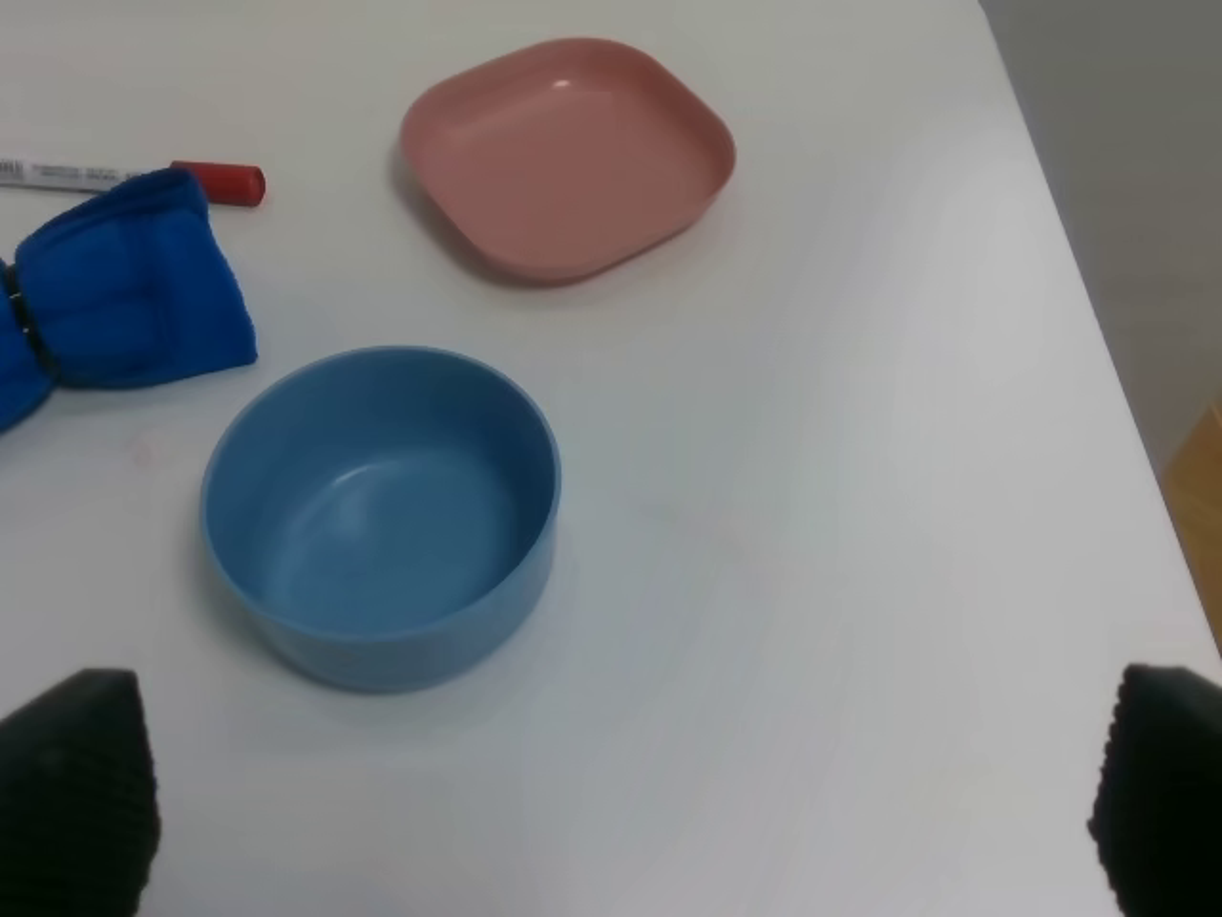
Distance of the blue bowl at (x=384, y=512) from the lens? A rough figure will do. Answer in a sentence.

I'd estimate 415mm.

Does a 50mm opening suffice to grasp the blue bowl at (x=384, y=512) across its width?

No

